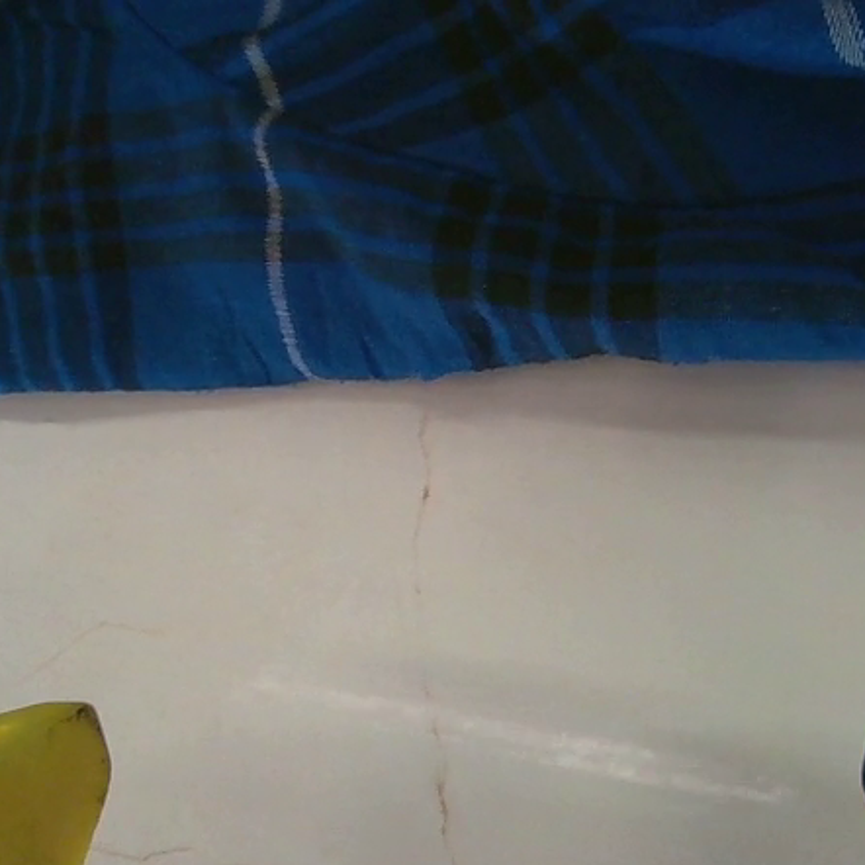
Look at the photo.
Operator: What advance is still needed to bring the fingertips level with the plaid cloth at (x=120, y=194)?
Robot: 11.1 cm in the pointing direction.
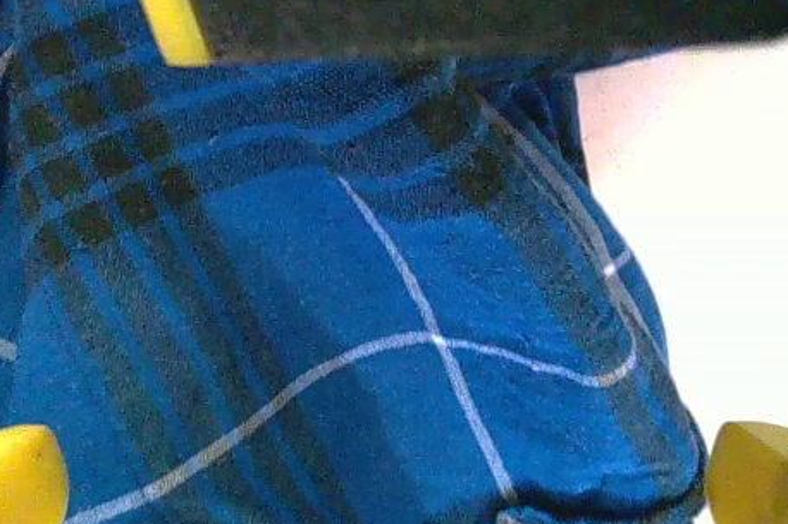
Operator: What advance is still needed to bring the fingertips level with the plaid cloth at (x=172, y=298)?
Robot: 4.7 cm in the pointing direction.
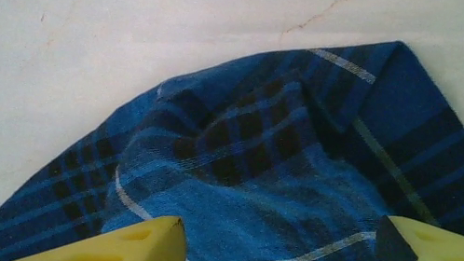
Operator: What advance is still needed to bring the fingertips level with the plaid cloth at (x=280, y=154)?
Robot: 2.9 cm in the pointing direction.
